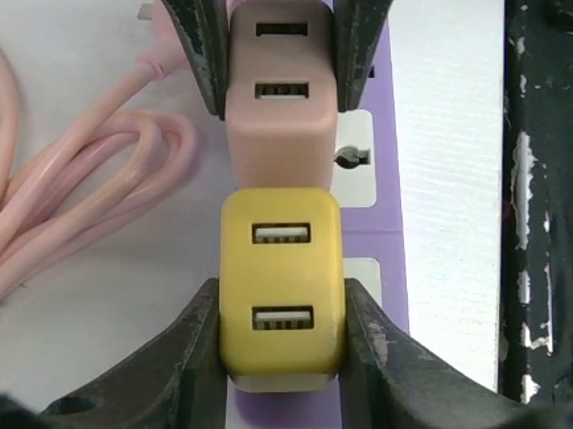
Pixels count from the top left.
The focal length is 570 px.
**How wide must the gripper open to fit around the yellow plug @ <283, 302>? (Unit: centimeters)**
2.5 centimeters.

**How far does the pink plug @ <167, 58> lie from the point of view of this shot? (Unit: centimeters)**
19.5 centimeters.

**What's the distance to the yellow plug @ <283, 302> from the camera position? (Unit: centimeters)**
11.3 centimeters.

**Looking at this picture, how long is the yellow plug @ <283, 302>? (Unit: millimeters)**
42 millimeters.

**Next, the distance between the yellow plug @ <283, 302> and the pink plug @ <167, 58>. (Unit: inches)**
4.6 inches.

